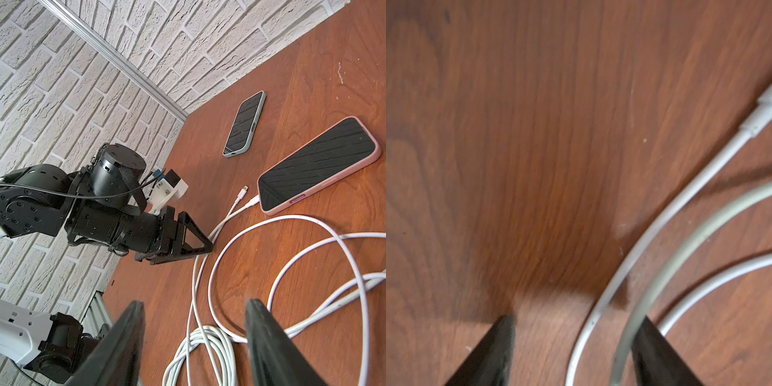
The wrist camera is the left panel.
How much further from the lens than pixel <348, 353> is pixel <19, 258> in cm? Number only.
47.3
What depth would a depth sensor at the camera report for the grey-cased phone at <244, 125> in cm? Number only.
47.8
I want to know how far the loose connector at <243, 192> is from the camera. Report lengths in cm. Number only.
38.1
